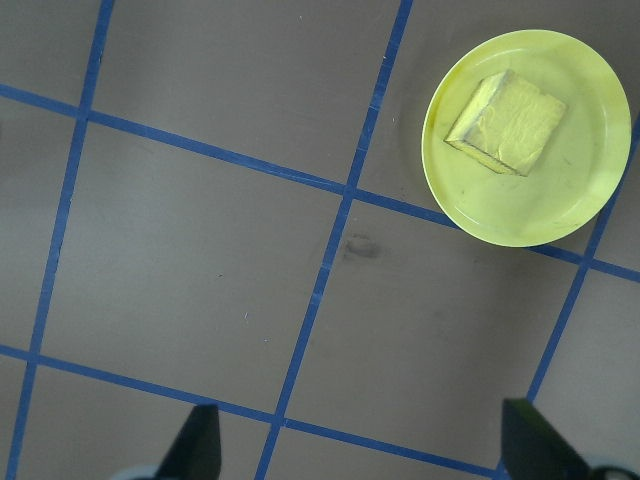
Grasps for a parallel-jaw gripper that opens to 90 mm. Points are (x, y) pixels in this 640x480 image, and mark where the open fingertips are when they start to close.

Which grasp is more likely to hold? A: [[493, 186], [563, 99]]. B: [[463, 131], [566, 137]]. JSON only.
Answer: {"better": "A", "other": "finger_hits_object"}

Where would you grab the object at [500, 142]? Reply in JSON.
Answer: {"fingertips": [[474, 172], [530, 78]]}

